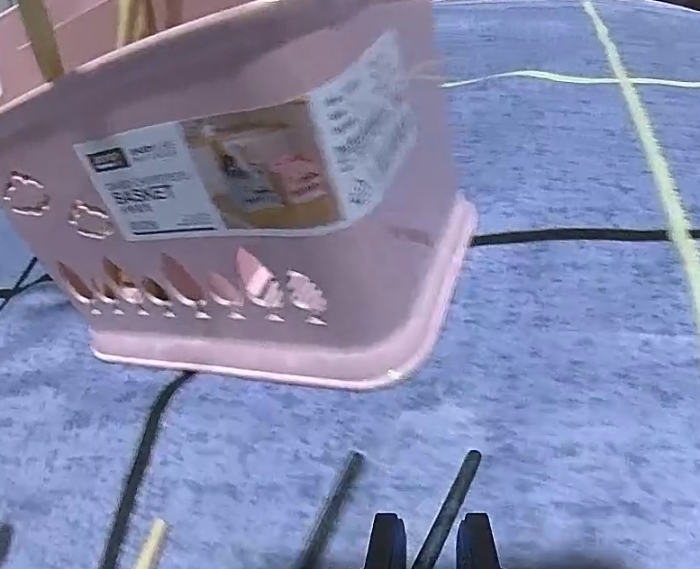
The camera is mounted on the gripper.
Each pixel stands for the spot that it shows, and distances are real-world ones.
Question: What's the length of the vector from the point at [112, 193] to the point at [629, 125]?
Answer: Approximately 22.2 cm.

Question: If I drew a straight line from the point at [204, 417] to the point at [40, 555], how long would it be?
Answer: Approximately 7.6 cm.

Question: distance from camera to the point at [629, 125]?
Answer: Approximately 23.5 cm.

Question: Camera distance of the point at [112, 193]?
Answer: Approximately 14.3 cm.

Question: Is the point at [48, 176] more remote from the camera than the point at [122, 355]? (yes/no)
Answer: No.

Question: How far does the camera sit from the point at [40, 555]?
Answer: Approximately 14.6 cm.

